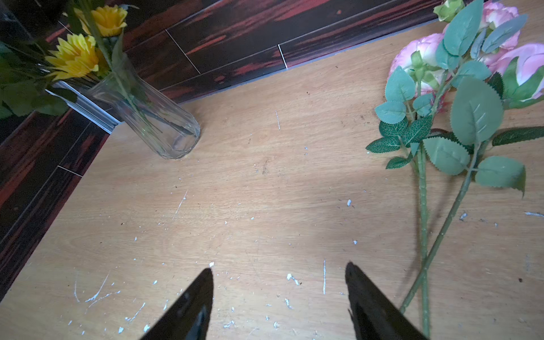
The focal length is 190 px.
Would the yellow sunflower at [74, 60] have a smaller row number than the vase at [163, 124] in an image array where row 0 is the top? yes
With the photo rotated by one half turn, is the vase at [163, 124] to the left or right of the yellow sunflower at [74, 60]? left
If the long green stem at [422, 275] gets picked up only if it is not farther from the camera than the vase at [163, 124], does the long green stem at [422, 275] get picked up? yes
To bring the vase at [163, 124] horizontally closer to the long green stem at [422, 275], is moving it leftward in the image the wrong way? yes
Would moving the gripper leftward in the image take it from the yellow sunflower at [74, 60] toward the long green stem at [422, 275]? no
